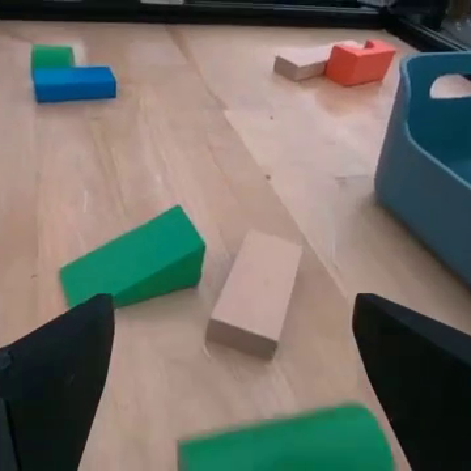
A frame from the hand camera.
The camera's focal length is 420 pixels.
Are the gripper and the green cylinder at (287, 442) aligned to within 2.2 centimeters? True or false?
false
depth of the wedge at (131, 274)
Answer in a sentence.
The distance from the camera to the wedge at (131, 274) is 18.3 centimeters.
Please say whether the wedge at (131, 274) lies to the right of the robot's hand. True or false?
false
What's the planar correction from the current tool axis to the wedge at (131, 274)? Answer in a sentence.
In the tool frame, pointing the fingers straight at the wedge at (131, 274) calls for a shift of 3.6 centimeters left and 2.3 centimeters down.
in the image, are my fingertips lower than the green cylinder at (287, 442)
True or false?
False.
